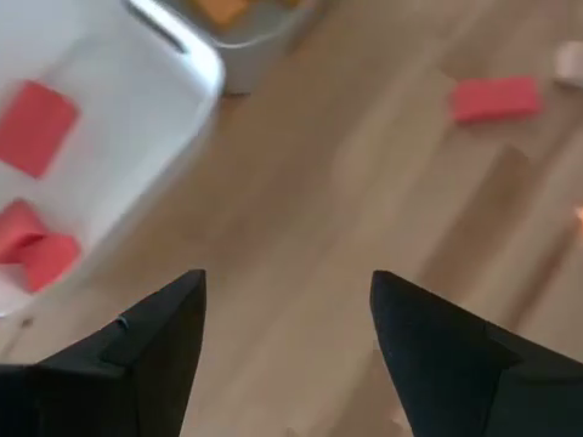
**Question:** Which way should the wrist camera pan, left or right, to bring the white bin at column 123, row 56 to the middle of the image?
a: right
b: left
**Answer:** b

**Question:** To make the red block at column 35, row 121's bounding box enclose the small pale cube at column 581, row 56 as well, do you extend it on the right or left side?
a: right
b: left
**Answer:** a

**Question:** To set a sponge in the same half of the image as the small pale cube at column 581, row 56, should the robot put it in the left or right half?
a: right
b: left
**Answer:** a

